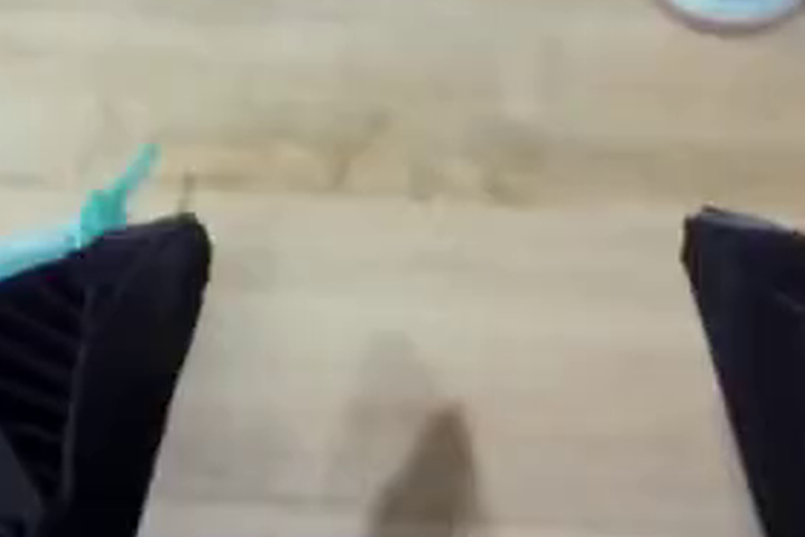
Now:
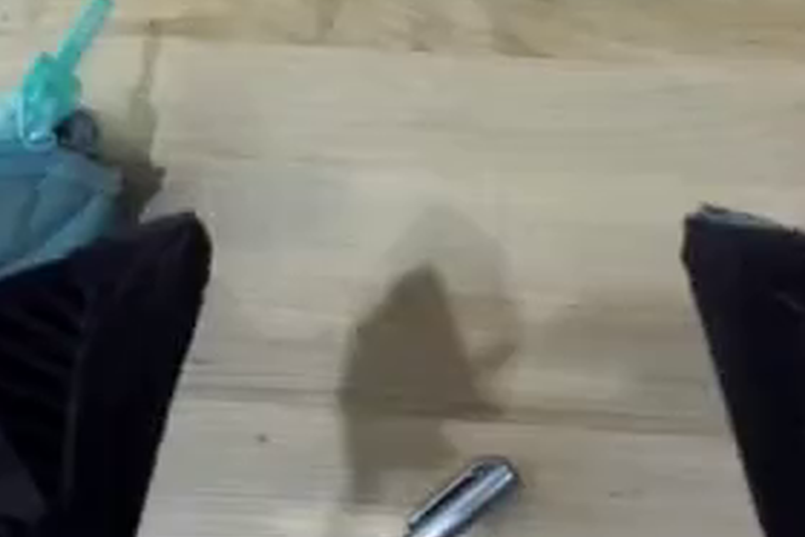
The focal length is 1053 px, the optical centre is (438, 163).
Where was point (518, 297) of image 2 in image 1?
[510, 417]
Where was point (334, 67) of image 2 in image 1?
[346, 214]
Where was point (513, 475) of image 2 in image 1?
out of view
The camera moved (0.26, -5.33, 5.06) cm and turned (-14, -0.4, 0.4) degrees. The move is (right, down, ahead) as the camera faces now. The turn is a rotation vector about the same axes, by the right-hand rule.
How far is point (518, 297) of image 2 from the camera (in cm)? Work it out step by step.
Same point in image 1: (510, 417)
Lens distortion: small
Without the rotation = (510, 417) rotated by (14, 0.4, -0.4) degrees = (516, 154)
Disparity in y = 154 − 297 = -143 px
Pixels from centre = 154 − 163 = -9 px
Depth = (focal length × move down − pixels from centre × move ahead) ÷ disparity = (1053 × (-5.33) − (-9) × 5.06) ÷ (-143) = (-5612.49 − (-45.54)) ÷ (-143) = -5566.95 ÷ (-143) = 38.9 cm
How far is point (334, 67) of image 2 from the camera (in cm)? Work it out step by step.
Same point in image 1: (346, 214)
Lens distortion: small
Without the rotation = (346, 214) rotated by (14, 0.4, -0.4) degrees = (351, -45)
Disparity in y = -45 − 67 = -112 px
Pixels from centre = -45 − 163 = -208 px
Depth = (focal length × move down − pixels from centre × move ahead) ÷ disparity = (1053 × (-5.33) − (-208) × 5.06) ÷ (-112) = (-5612.49 − (-1052.48)) ÷ (-112) = -4560.01 ÷ (-112) = 40.7 cm
